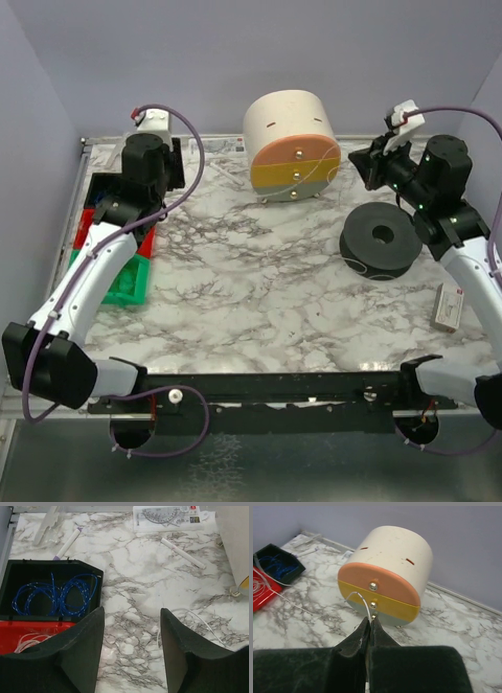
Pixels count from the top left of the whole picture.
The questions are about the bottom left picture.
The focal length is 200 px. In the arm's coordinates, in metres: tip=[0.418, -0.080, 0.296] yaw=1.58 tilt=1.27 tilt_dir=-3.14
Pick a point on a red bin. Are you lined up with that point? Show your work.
Red bin: pixel (6, 633)
Going straight down, the gripper lands at: (137, 649)
Error right in the image: about -0.242 m
Error up in the image: about 0.023 m
Image right, in the arm's axes = (cos(yaw), sin(yaw)) = (cos(1.58), sin(1.58)) = (-0.009, 1.000)
Image up, in the arm's axes = (-sin(yaw), cos(yaw)) = (-1.000, -0.009)
Move = error right * image right + error up * image up = -0.242 * (-0.009, 1.000) + 0.023 * (-1.000, -0.009) = (-0.021, -0.242) m
Goal = tip + move = (0.418, -0.080) + (-0.021, -0.242) = (0.397, -0.322) m
Length of the move = sqrt((-0.021)^2 + (-0.242)^2) = 0.243 m
Lined up (within 0.02 m)? 0.243 >= 0.02, so no
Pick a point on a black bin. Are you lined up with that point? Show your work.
Black bin: pixel (12, 567)
Going straight down, the gripper lands at: (137, 649)
Error right in the image: about -0.245 m
Error up in the image: about 0.146 m
Image right, in the arm's axes = (cos(yaw), sin(yaw)) = (cos(1.58), sin(1.58)) = (-0.009, 1.000)
Image up, in the arm's axes = (-sin(yaw), cos(yaw)) = (-1.000, -0.009)
Move = error right * image right + error up * image up = -0.245 * (-0.009, 1.000) + 0.146 * (-1.000, -0.009) = (-0.144, -0.246) m
Goal = tip + move = (0.418, -0.080) + (-0.144, -0.246) = (0.274, -0.326) m
Length of the move = sqrt((-0.144)^2 + (-0.246)^2) = 0.285 m
Lined up (within 0.02 m)? 0.285 >= 0.02, so no
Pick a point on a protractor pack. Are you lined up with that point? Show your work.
Protractor pack: pixel (166, 515)
Going straight down, the gripper lands at: (137, 649)
Error right in the image: about 0.074 m
Error up in the image: about 0.329 m
Image right, in the arm's axes = (cos(yaw), sin(yaw)) = (cos(1.58), sin(1.58)) = (-0.009, 1.000)
Image up, in the arm's axes = (-sin(yaw), cos(yaw)) = (-1.000, -0.009)
Move = error right * image right + error up * image up = 0.074 * (-0.009, 1.000) + 0.329 * (-1.000, -0.009) = (-0.330, 0.071) m
Goal = tip + move = (0.418, -0.080) + (-0.330, 0.071) = (0.088, -0.009) m
Length of the move = sqrt((-0.330)^2 + 0.071^2) = 0.338 m
Lined up (within 0.02 m)? 0.338 >= 0.02, so no
